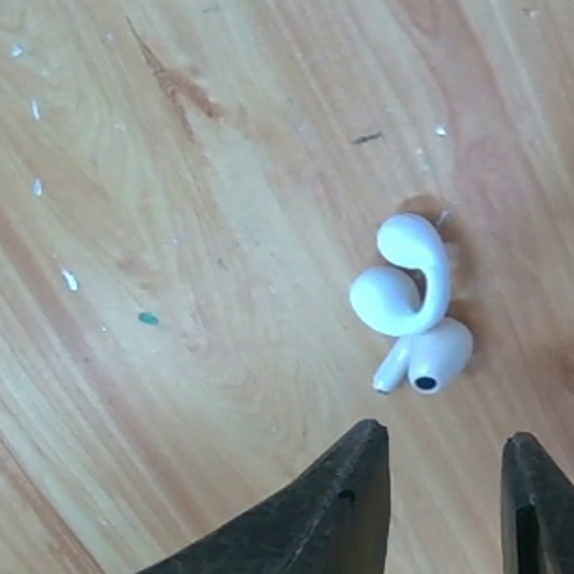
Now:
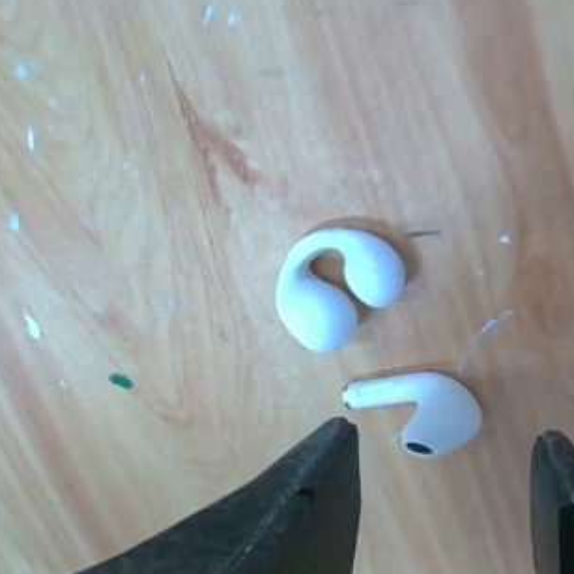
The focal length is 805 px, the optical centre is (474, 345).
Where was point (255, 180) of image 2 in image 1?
[218, 113]
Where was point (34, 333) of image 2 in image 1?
[72, 285]
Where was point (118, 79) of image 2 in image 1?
[91, 42]
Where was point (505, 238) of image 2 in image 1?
[440, 129]
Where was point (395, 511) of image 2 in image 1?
[398, 410]
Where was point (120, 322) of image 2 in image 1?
[136, 264]
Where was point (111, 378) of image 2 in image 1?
[139, 317]
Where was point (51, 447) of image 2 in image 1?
[106, 388]
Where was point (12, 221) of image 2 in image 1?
[36, 187]
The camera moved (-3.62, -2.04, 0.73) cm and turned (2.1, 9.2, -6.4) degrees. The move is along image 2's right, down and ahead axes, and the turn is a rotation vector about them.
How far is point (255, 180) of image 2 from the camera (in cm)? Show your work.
Same point in image 1: (218, 113)
Lens distortion: small
Corrected for the turn = (218, 113) rotated by (-2.1, -9.2, 6.4) degrees = (99, 95)
Parallax in x = 99 - 255 = -156 px
Pixels from centre = 99 - 474 = -375 px
Depth = (focal length * move right - pixels from centre * move ahead) / parallax = (805 * (-3.62) - (-375) * 0.73) / (-156) = (-2914.1 - (-273.75)) / (-156) = -2640.35 / (-156) = 16.9 cm
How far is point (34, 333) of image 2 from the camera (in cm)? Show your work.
Same point in image 1: (72, 285)
Lens distortion: small
Corrected for the turn = (72, 285) rotated by (-2.1, -9.2, 6.4) degrees = (-94, 254)
Parallax in x = -94 - 34 = -128 px
Pixels from centre = -94 - 474 = -568 px
Depth = (focal length * move right - pixels from centre * move ahead) / parallax = (805 * (-3.62) - (-568) * 0.73) / (-128) = (-2914.1 - (-414.64)) / (-128) = -2499.46 / (-128) = 19.5 cm
